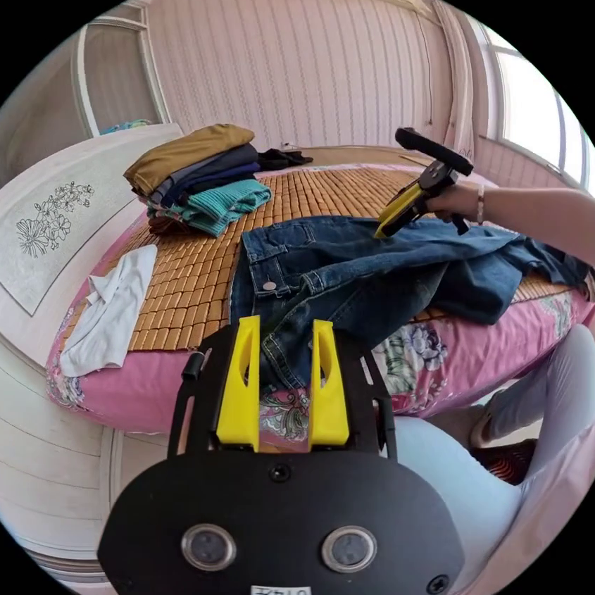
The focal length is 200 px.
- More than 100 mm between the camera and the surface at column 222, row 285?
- yes
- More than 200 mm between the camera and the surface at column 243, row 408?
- no
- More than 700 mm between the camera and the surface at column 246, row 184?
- no
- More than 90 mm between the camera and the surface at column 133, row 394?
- yes
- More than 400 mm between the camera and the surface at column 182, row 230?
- yes
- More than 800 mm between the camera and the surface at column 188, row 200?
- no
